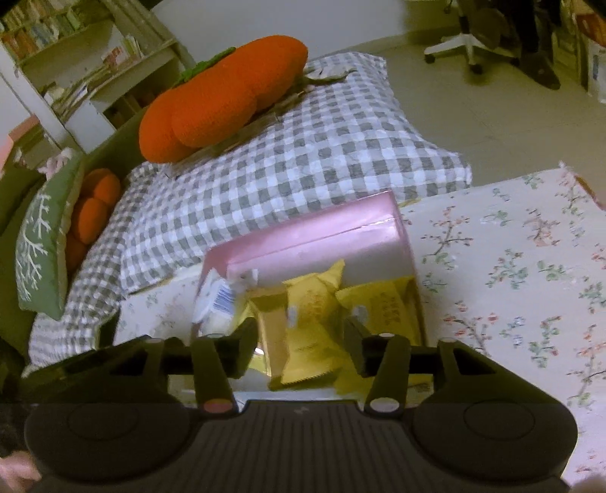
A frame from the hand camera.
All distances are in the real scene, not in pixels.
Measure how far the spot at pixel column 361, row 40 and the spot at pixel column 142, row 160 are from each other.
~176.4 centimetres
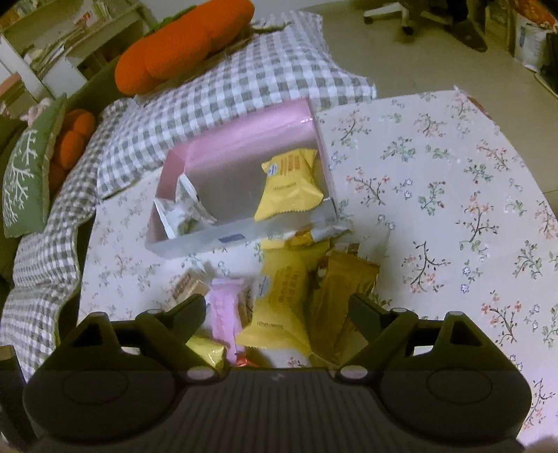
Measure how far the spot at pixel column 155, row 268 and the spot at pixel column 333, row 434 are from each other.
~37.0 centimetres
